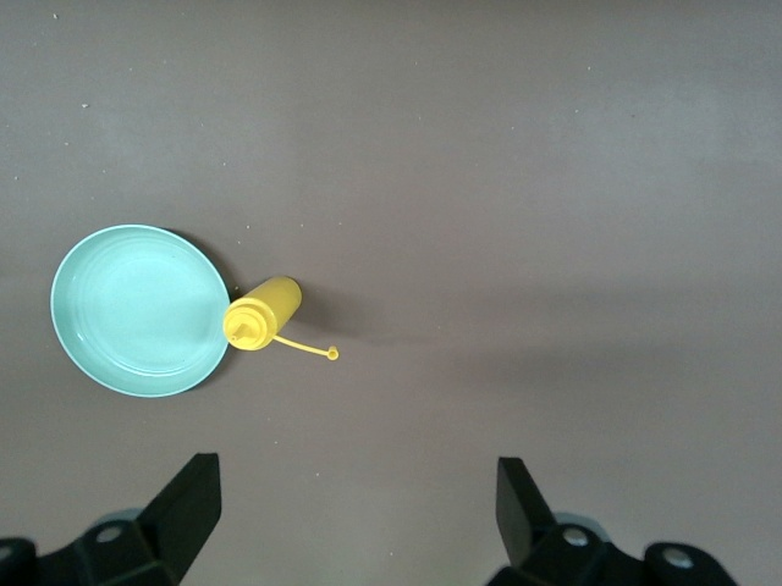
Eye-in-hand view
How far forward must the end effector still travel before its fingertips draw level with the yellow plastic squeeze bottle?
Answer:
0.245 m
teleop check: sideways distance from claw to the yellow plastic squeeze bottle?
Answer:
0.108 m left
Need the vertical delta between the gripper's pointing axis and the yellow plastic squeeze bottle in end-effector coordinates.
Answer:
0.010 m up
